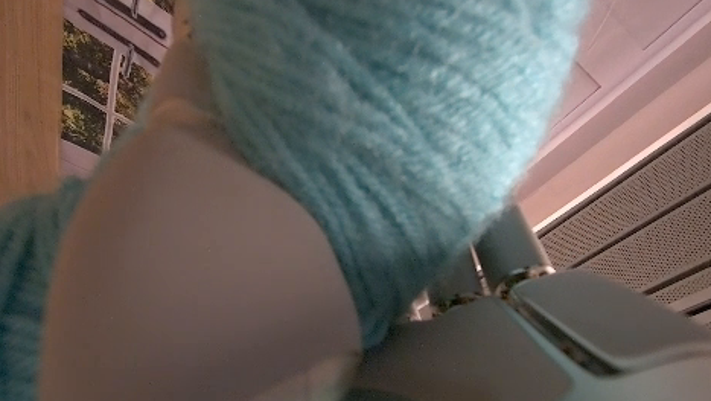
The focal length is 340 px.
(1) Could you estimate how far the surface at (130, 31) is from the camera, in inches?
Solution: 20.7 inches
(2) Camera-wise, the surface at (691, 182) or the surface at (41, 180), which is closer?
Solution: The surface at (41, 180)
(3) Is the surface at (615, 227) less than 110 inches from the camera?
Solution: Yes
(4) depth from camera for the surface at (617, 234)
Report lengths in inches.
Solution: 46.9 inches
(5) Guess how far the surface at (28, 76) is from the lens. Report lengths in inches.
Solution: 19.3 inches
